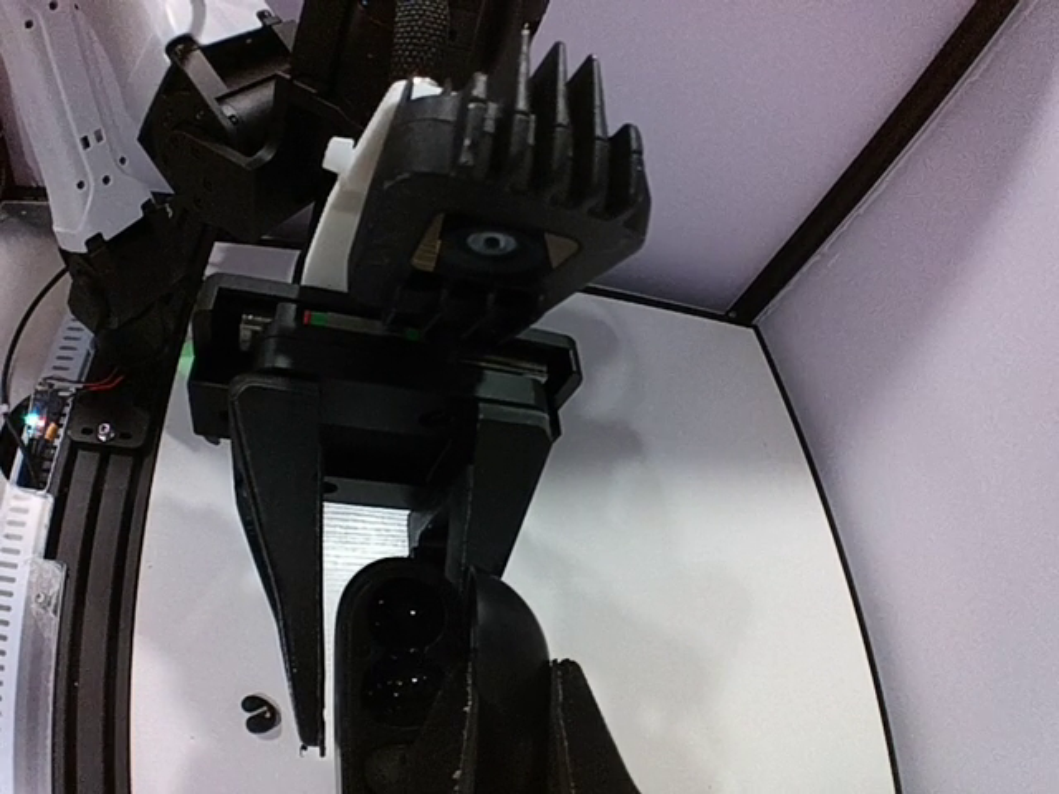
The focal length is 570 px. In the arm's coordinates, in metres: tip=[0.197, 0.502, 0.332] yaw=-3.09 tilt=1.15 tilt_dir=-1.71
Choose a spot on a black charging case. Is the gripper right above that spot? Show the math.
Black charging case: pixel (397, 637)
Going straight down, the gripper lands at: (341, 740)
Error right in the image ≈ -0.019 m (as if seen from straight overhead; perspective puts the point's pixel right of the landing spot)
Error up in the image ≈ 0.011 m
Image right, in the arm's axes = (cos(yaw), sin(yaw)) = (cos(-3.09), sin(-3.09)) = (-0.999, -0.052)
Image up, in the arm's axes = (-sin(yaw), cos(yaw)) = (0.052, -0.999)
Move = error right × image right + error up × image up = -0.019 × (-0.999, -0.052) + 0.011 × (0.052, -0.999) = (0.020, -0.010) m
Goal = tip + move = (0.197, 0.502) + (0.020, -0.010) = (0.217, 0.492) m
Distance to move = √(0.020² + (-0.010)²) = 0.022 m
Lined up (within 0.02 m)? 0.022 ≥ 0.02, so no
